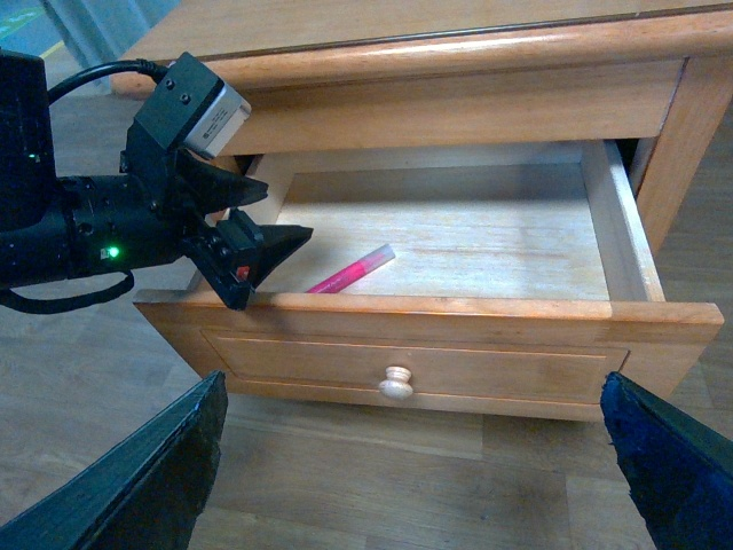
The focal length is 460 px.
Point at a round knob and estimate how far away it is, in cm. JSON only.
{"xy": [395, 389], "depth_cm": 32.5}
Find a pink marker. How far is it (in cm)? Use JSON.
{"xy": [383, 254], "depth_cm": 44.8}
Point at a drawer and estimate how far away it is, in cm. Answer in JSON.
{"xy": [535, 224], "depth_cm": 44.3}
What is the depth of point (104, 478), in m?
0.068
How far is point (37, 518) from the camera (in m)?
0.062
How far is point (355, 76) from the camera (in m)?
0.328
